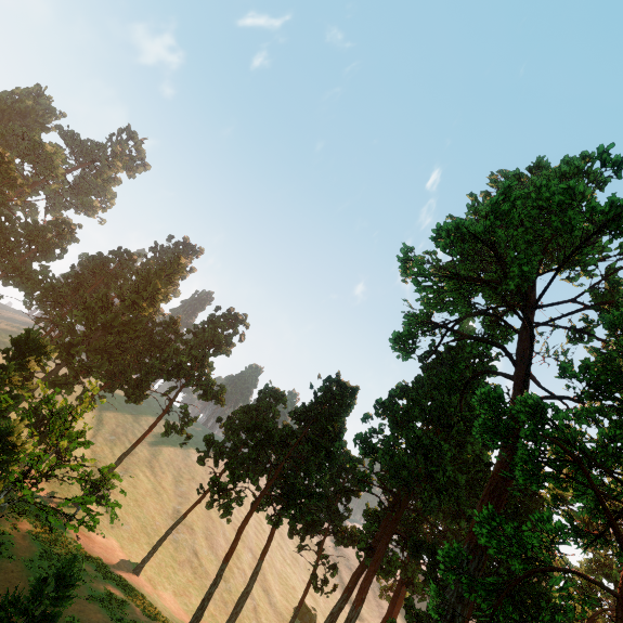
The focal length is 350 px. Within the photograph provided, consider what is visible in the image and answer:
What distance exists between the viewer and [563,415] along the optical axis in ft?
43.7

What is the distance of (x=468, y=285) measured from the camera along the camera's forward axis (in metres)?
24.6

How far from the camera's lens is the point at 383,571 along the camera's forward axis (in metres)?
30.0

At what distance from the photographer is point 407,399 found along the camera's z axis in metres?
34.5

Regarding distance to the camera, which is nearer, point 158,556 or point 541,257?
point 541,257

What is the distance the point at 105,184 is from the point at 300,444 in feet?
238

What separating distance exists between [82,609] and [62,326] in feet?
114

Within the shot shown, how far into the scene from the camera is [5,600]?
1157cm

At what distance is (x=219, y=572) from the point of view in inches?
916

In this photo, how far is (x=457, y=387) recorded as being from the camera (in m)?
32.3

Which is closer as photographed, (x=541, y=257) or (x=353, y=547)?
(x=541, y=257)

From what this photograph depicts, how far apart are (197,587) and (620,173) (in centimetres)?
5414

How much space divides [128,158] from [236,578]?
79.6 metres

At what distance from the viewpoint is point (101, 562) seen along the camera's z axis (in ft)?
90.9

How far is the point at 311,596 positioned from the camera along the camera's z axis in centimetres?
6443

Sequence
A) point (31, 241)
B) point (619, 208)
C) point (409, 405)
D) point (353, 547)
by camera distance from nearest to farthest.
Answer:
point (619, 208), point (409, 405), point (353, 547), point (31, 241)

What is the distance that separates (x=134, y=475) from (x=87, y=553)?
3087 cm

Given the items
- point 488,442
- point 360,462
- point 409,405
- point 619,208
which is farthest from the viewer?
point 360,462

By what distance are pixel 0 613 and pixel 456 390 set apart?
106ft

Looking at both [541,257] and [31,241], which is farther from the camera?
[31,241]

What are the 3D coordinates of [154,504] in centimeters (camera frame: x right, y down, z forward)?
(-2357, 2899, 5014)

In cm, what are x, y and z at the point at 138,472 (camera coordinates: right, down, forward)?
(-2973, 2777, 5740)

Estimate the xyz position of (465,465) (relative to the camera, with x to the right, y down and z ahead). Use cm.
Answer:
(1291, 1304, 2930)
